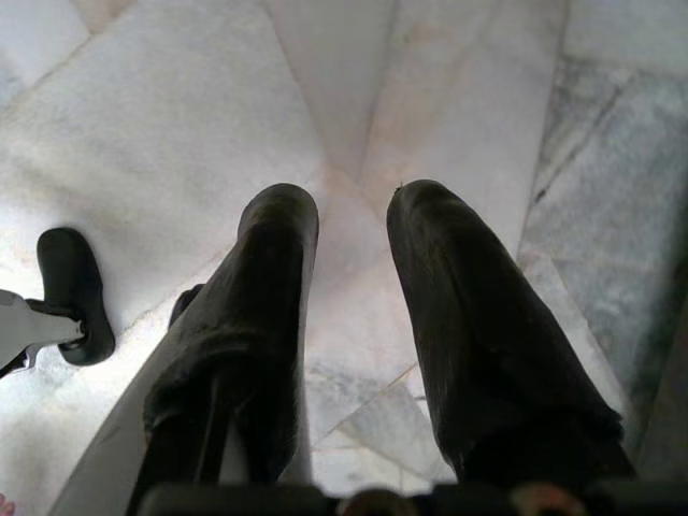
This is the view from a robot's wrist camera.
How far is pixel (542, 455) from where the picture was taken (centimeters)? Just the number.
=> 7.5
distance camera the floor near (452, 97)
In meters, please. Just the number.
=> 0.621
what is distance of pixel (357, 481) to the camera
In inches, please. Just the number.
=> 27.2
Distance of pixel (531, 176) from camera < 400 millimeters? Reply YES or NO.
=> NO.
